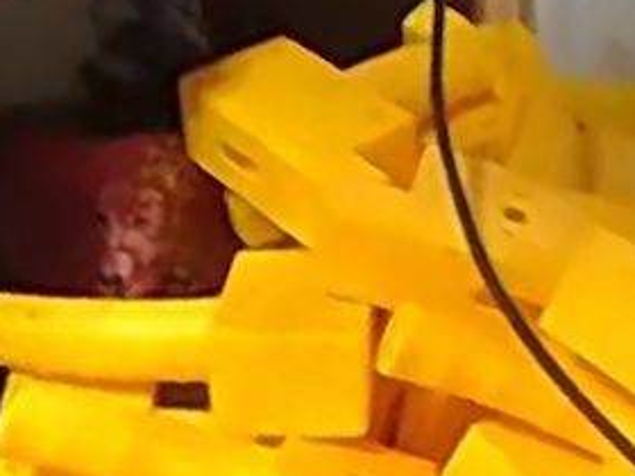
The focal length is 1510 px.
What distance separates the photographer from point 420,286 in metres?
0.586

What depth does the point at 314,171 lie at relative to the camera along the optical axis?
24.85 inches

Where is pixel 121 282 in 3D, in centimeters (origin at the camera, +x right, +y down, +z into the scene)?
(-9.4, 2.1, 72.7)

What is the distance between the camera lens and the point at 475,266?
0.575 metres

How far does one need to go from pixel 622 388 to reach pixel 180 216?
0.284 metres

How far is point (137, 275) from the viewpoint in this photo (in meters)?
0.729

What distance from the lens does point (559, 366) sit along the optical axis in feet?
1.811

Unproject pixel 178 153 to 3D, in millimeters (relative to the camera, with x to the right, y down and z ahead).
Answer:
(-68, -42, 741)

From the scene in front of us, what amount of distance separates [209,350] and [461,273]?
106 mm

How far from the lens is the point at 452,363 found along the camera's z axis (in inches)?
21.89

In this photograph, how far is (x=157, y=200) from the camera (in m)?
0.739

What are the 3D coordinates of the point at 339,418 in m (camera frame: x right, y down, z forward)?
(0.009, 0.071, 0.595)

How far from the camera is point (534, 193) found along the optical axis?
0.610 metres

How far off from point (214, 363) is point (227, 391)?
0.040 feet

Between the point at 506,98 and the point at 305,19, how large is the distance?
0.248m

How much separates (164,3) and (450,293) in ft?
1.639

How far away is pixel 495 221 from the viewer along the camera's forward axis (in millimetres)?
596
